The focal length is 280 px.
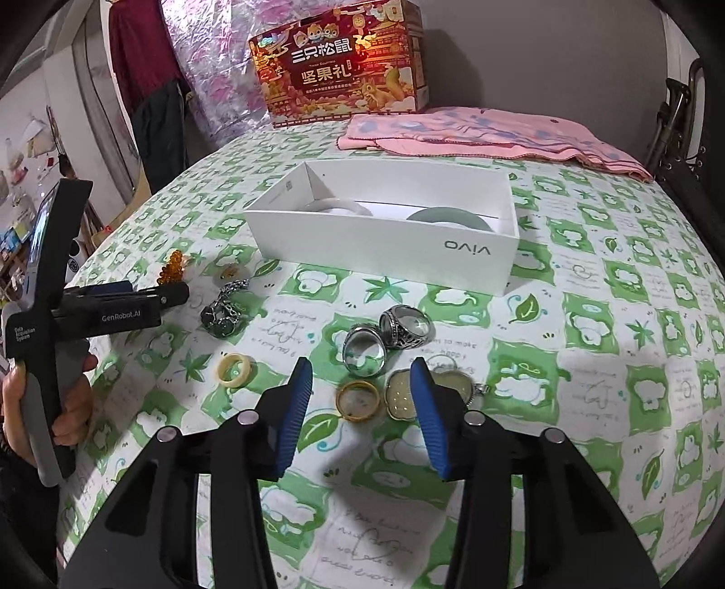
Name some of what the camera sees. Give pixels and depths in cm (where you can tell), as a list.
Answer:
- gold ring [358, 401]
- open white cardboard box [385, 245]: 16.3 cm

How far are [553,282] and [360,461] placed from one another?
163 millimetres

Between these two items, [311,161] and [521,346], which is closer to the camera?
[521,346]

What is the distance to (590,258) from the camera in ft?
0.54

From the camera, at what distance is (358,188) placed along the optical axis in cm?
24.4

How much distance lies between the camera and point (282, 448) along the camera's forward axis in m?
0.06

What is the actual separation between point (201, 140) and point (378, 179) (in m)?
1.05

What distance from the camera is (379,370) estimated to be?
0.452 feet

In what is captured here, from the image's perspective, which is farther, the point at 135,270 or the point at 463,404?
the point at 135,270

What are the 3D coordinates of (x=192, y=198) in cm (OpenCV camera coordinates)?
(-26.3, -15.4, 35.9)

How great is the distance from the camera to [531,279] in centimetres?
16.2

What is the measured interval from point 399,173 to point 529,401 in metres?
0.20

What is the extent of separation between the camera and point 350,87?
47.6cm

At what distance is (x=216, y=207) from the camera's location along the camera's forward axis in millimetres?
308

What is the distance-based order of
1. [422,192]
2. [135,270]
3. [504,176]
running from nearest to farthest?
[504,176] < [422,192] < [135,270]

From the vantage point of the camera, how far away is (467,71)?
1.619ft

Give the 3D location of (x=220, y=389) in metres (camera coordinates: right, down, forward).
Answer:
(-0.081, 0.053, 0.140)

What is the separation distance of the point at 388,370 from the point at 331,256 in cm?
8.8
